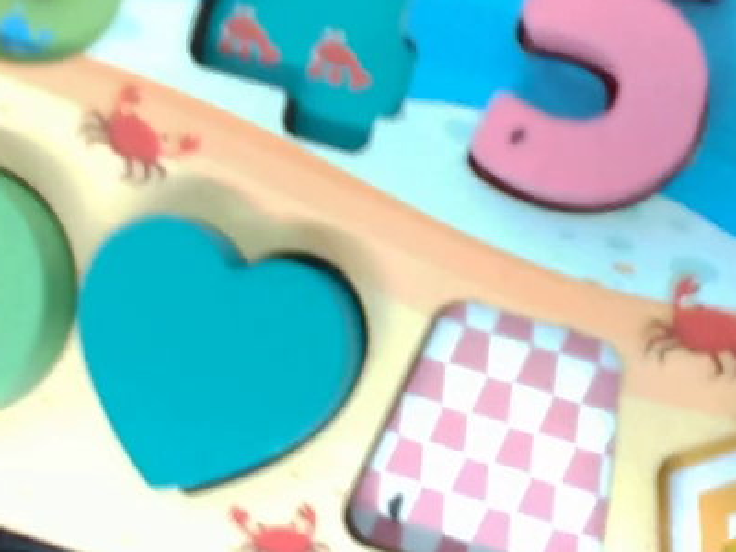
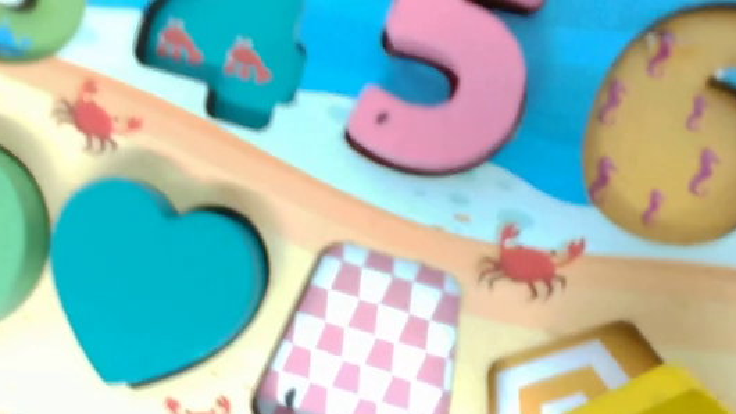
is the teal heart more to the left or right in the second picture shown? left
